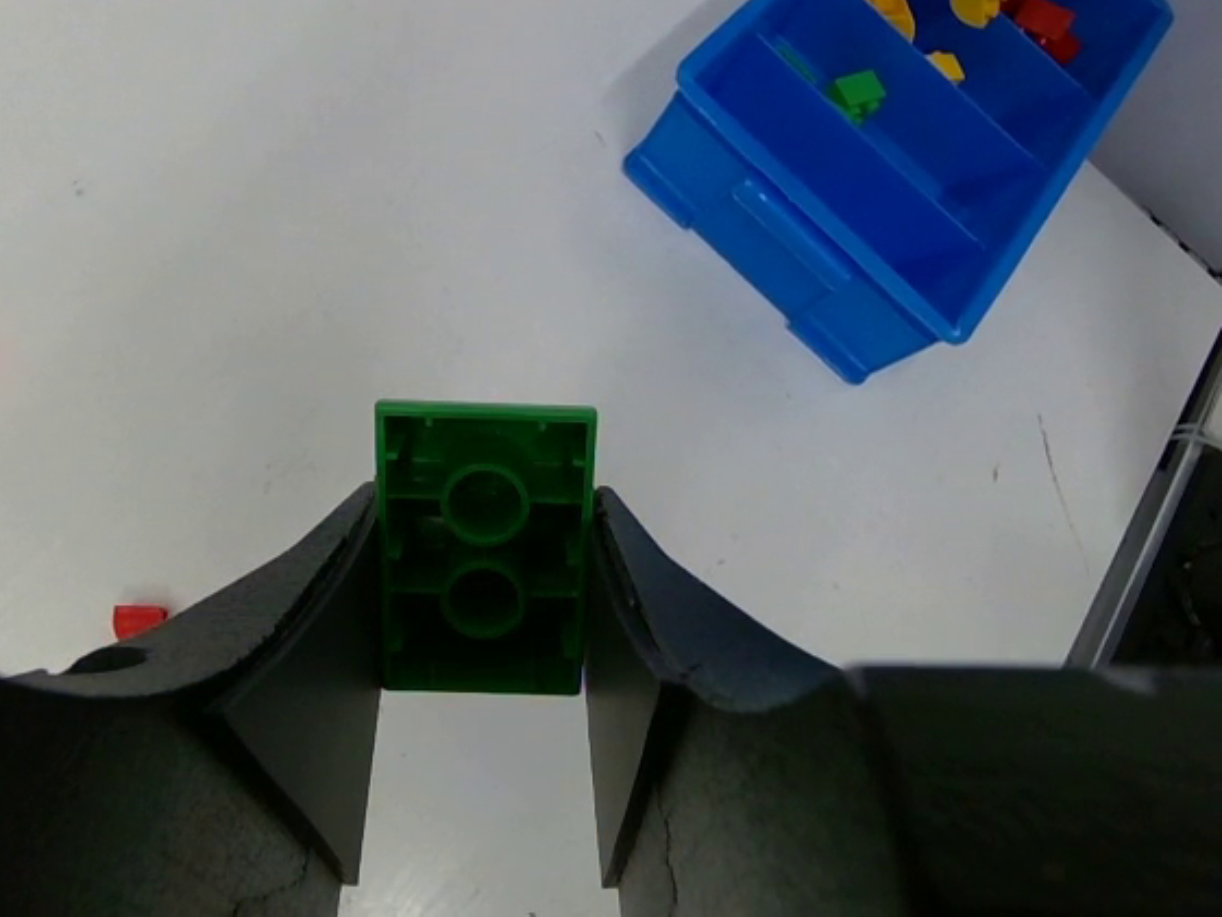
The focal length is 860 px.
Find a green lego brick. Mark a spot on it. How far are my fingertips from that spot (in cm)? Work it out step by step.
Where the fingertips would meet: pixel (488, 501), depth ≈ 14.9 cm
Green lego brick: pixel (484, 486), depth ≈ 12.7 cm
Forward = object depth − fingertip depth = 12.7 − 14.9 = -2.2 cm
Right of the fingertips ≈ 0.0 cm
Down from the fingertips ≈ -0.5 cm
Total distance = √(forward² + right² + down²) = √((-2.2)² + 0.0² + (-0.5)²) = 2.3 cm
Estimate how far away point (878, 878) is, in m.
0.033
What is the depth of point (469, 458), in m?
0.125
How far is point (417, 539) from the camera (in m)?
0.129
